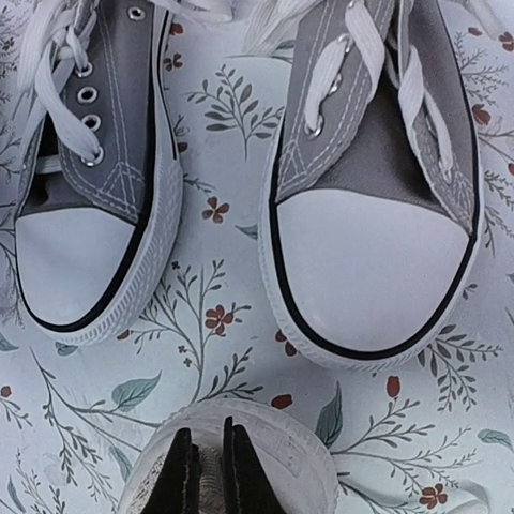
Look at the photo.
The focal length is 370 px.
TCP lateral offset to the shoe at column 371, row 206: 4.9 cm right
the shoe at column 371, row 206 z distance from camera: 10.3 cm
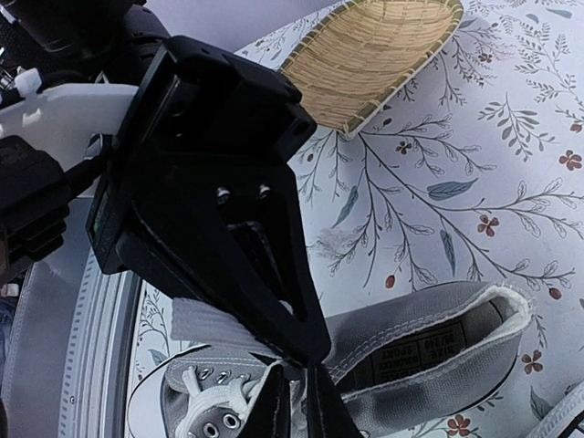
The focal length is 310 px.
TCP lateral offset to the woven basket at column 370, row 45: 8.1 cm right
the woven basket z distance from camera: 28.9 cm
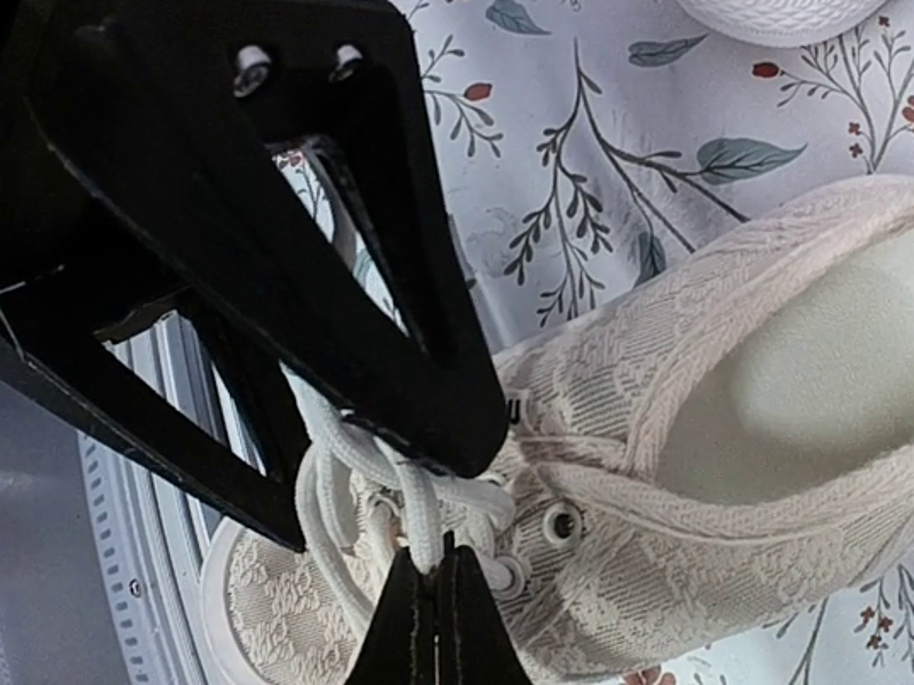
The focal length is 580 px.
TCP lateral offset to the shoe at column 739, row 438: 5.1 cm right
the shoe at column 739, row 438 z distance from camera: 8.6 cm
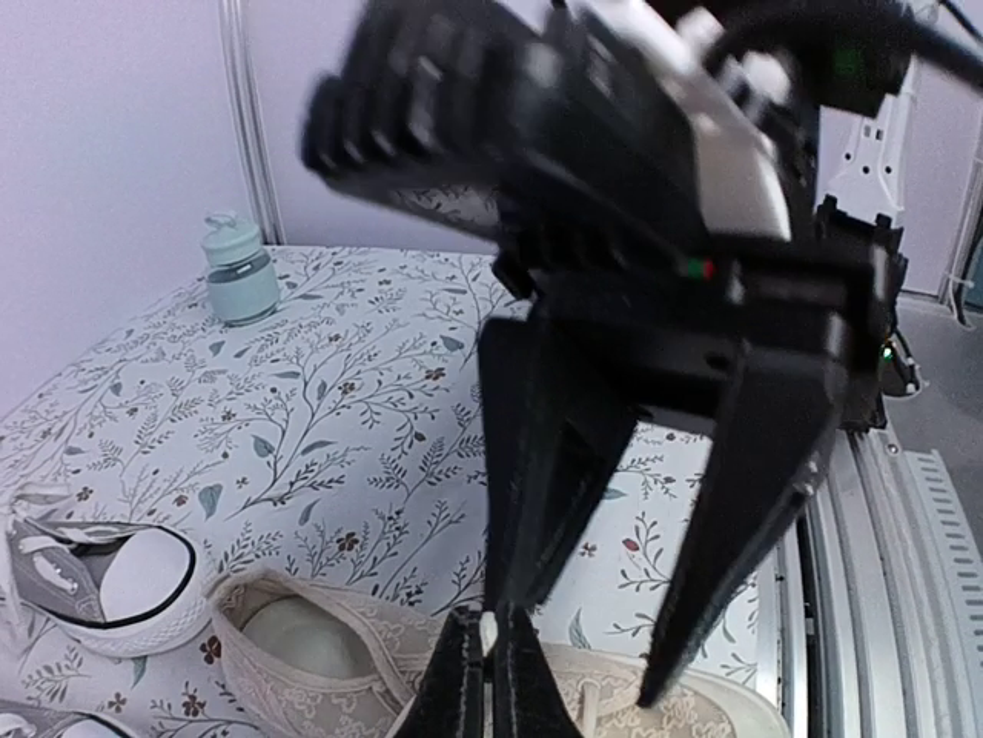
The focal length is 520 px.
TCP lateral offset to the shoe at column 77, row 572: 22.2 cm left
the shoe at column 77, row 572 z distance from camera: 20.8 cm
